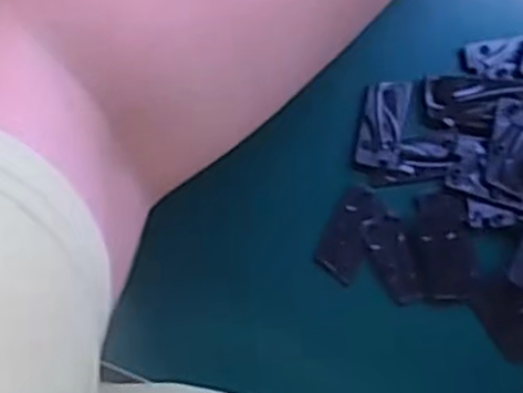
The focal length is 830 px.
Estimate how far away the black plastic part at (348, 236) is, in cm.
31.3
